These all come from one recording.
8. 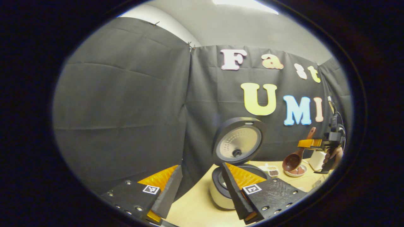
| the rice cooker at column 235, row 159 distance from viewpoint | 42 centimetres |
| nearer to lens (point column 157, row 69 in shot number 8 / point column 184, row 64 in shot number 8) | point column 157, row 69 in shot number 8 |
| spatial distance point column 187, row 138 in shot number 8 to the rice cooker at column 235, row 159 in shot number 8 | 62 centimetres |
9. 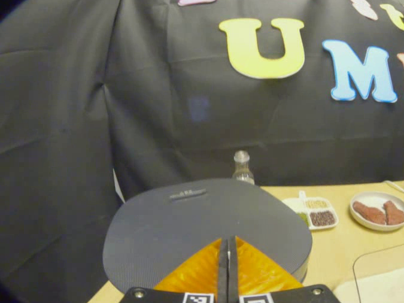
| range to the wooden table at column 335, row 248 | 29 centimetres |
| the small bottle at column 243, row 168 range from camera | 49 centimetres |
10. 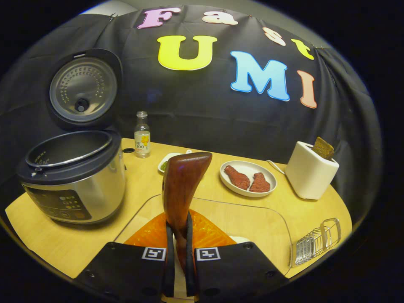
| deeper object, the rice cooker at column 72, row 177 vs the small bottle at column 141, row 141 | the small bottle |
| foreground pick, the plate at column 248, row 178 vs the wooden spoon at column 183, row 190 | the wooden spoon |
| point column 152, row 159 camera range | 51 centimetres |
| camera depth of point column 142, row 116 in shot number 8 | 57 centimetres |
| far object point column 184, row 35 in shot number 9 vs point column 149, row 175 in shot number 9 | point column 149, row 175 in shot number 9 |
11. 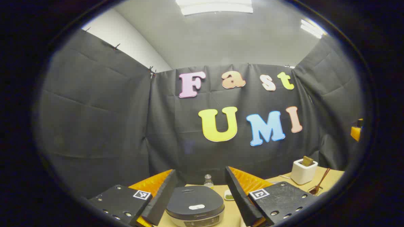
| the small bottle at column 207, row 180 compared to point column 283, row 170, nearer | the small bottle at column 207, row 180 |
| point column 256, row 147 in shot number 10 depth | 76 centimetres |
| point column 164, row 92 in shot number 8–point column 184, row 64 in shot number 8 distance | 47 centimetres |
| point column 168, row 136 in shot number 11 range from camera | 93 centimetres |
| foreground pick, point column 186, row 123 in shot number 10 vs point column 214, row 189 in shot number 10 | point column 214, row 189 in shot number 10 |
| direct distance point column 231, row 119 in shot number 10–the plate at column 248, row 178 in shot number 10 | 40 centimetres |
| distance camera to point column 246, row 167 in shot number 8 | 37 centimetres |
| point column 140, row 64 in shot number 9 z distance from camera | 72 centimetres |
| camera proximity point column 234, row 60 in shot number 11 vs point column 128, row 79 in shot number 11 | point column 128, row 79 in shot number 11 |
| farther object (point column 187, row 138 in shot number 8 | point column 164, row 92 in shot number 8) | point column 187, row 138 in shot number 8 |
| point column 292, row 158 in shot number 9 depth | 68 centimetres |
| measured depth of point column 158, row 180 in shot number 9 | 85 centimetres |
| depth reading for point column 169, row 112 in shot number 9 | 75 centimetres |
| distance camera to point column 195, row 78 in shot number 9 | 69 centimetres |
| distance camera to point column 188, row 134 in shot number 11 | 92 centimetres |
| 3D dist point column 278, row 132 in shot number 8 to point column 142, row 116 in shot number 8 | 109 centimetres |
